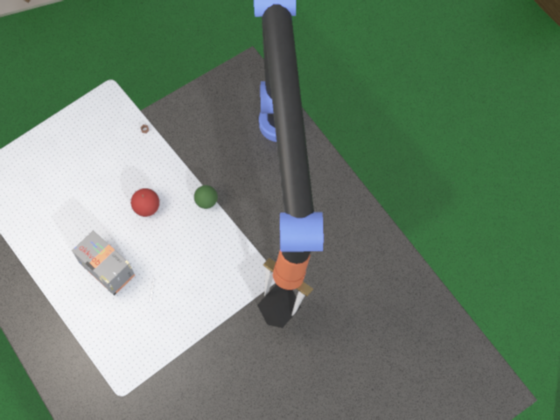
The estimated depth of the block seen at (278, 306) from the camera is 1.95 meters.
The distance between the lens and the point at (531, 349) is 2.87 meters.
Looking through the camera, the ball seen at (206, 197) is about 2.11 meters away.
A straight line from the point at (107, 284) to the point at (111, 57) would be 1.54 meters long.
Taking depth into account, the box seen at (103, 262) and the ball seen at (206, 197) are 0.28 meters apart.
